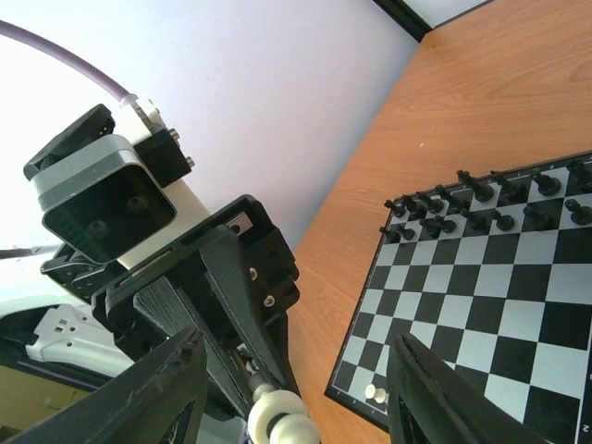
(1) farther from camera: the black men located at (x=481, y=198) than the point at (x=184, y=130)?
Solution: no
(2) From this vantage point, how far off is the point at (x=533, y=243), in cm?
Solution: The point at (x=533, y=243) sits about 30.8cm away.
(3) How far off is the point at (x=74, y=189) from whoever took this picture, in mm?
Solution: Approximately 131mm.
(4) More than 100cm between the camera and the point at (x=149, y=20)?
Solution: no
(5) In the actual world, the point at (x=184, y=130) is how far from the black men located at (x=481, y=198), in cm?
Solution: Somewhere around 56.4cm.
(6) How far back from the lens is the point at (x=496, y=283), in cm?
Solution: Approximately 31.9cm.
